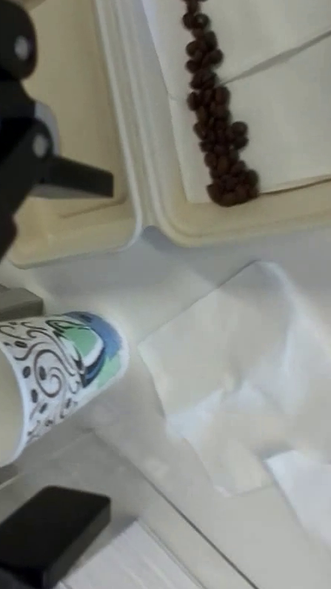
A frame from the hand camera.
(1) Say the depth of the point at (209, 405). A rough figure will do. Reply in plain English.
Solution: Seen from the camera, the point at (209, 405) lies at a depth of 37 cm.
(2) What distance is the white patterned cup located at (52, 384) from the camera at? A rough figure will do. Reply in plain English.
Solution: The depth of the white patterned cup located at (52, 384) is 33 cm.
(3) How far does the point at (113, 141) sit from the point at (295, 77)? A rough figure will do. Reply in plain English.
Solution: The straight-line distance between the point at (295, 77) and the point at (113, 141) is 14 cm.
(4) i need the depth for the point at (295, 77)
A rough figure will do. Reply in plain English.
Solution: From the viewpoint of this photo, the point at (295, 77) is 29 cm away.
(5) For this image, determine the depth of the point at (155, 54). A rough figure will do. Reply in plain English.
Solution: The range from the camera to the point at (155, 54) is 32 cm.
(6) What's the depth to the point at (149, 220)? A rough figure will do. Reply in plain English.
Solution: The camera is separated from the point at (149, 220) by 33 cm.
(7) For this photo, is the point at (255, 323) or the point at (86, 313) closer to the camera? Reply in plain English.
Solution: The nearer to the camera, of the point at (255, 323) and the point at (86, 313), is the point at (255, 323).
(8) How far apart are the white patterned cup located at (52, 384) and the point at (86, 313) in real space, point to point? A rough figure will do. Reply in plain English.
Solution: Measured point to point, the white patterned cup located at (52, 384) and the point at (86, 313) are 10 cm apart.
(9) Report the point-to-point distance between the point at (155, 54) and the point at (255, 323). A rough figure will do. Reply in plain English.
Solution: The segment joining the point at (155, 54) and the point at (255, 323) has a length of 18 cm.
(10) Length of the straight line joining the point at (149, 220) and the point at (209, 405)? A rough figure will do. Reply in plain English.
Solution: The distance from the point at (149, 220) to the point at (209, 405) is 13 cm.
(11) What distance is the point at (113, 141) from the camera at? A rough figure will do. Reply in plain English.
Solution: The point at (113, 141) lies at roughly 37 cm from the camera.
